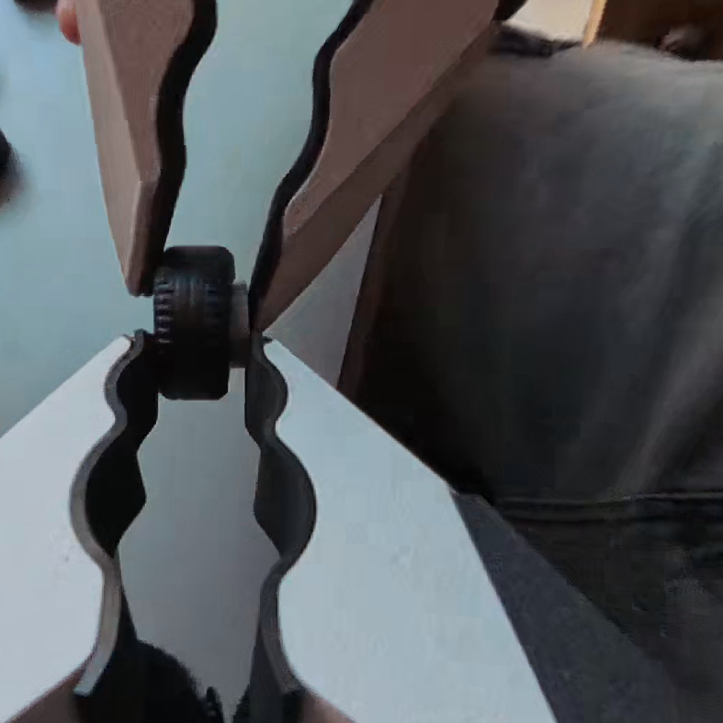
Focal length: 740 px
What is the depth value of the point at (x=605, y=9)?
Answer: The camera sees the point at (x=605, y=9) at a depth of 96.0 centimetres.
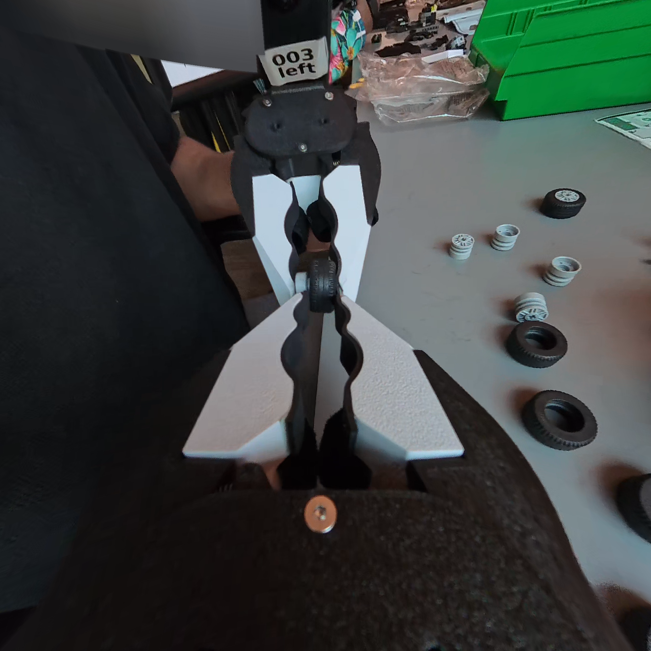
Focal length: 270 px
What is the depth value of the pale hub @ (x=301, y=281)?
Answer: The camera sees the pale hub @ (x=301, y=281) at a depth of 15.8 centimetres.
